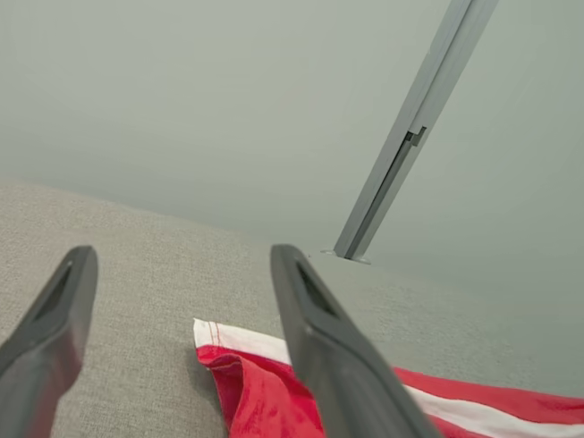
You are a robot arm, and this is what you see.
Input: If I'm looking through this camera, how far away is the point at (407,30) (centimetres)?
Output: 72.6
Input: depth of the point at (444,125)
Measure in centimetres.
Output: 81.3
Input: Is the point at (443,172) less than 50cm from the camera? Reply YES or NO.
Output: NO.
Input: What's the difference between how far the point at (175,273) is and how far the point at (41,337) is from the camera (centimetres)?
Output: 30.9
Input: I want the one farther from the camera, the point at (393,171) or the point at (4,107).
Output: point at (393,171)
